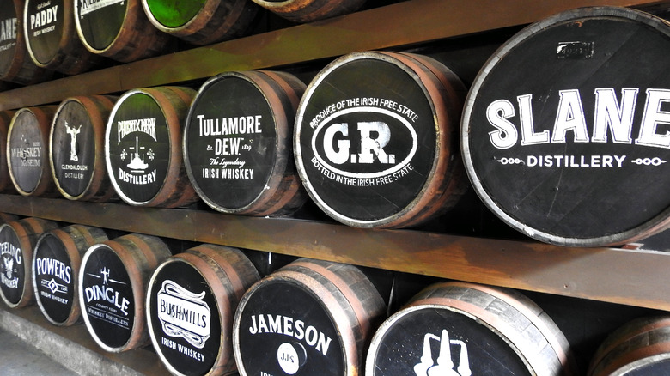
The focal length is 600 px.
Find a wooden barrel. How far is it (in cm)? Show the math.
Position in the image: (381, 139)
Endpoints: (378, 227), (383, 53)
Size in the image = sqrt((383 - 378)**2 + (227 - 53)**2) = 174 px
Actual size ~ 54.2 cm
Distance from the camera = focal length * actual size / size in the image = 600 * 54.2 / 174 = 186.9 cm
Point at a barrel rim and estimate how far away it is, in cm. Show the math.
Position in the image: (301, 118)
Endpoints: (358, 226), (367, 51)
Size in the image = sqrt((367 - 358)**2 + (226 - 51)**2) = 175 px
Actual size ~ 56.9 cm
Distance from the camera = focal length * actual size / size in the image = 600 * 56.9 / 175 = 195.1 cm
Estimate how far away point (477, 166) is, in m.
1.658
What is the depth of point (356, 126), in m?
1.907
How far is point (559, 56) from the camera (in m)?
1.536
